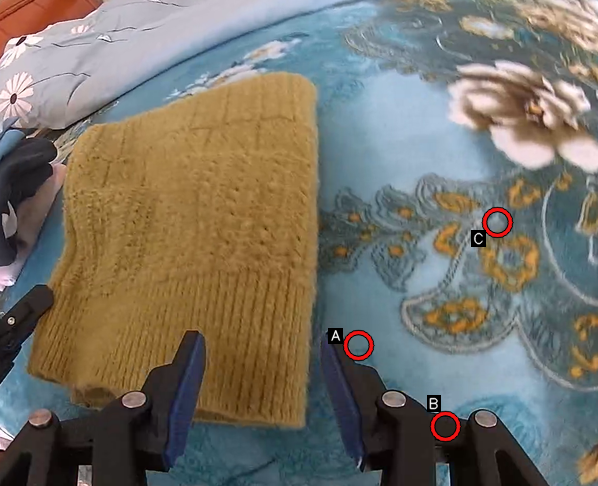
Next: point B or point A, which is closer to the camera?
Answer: Point B
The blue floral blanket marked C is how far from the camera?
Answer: 169 millimetres
